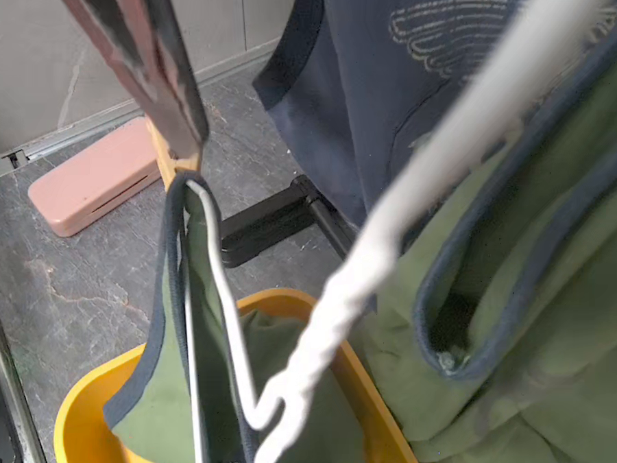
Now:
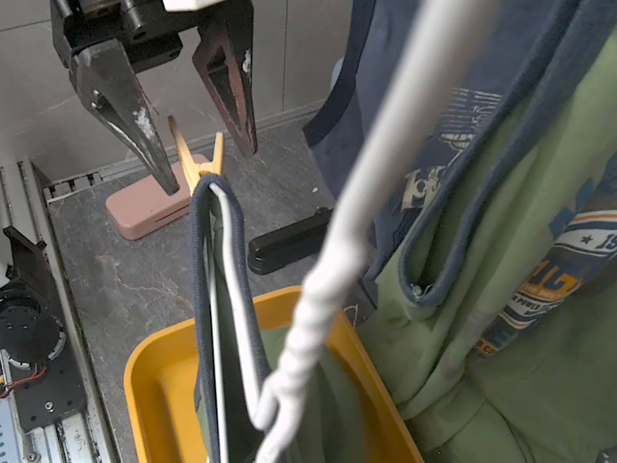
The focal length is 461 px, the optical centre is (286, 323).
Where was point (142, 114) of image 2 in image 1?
moved
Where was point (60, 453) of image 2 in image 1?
out of view
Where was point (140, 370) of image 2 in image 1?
[79, 420]
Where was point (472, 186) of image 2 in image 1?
[550, 184]
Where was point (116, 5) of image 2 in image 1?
out of view
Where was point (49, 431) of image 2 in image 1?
out of view
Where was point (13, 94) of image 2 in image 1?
out of view
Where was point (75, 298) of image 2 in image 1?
[0, 321]
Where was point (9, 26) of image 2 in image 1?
out of view
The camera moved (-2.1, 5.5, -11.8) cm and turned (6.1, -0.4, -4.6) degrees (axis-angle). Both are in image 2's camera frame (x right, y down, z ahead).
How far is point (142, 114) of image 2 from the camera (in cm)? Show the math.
Match in image 1: it moved, so can't triangulate
Estimated depth: about 25.2 cm
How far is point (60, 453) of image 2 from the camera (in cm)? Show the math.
Match in image 1: out of view, so can't triangulate
Estimated depth: about 50.7 cm
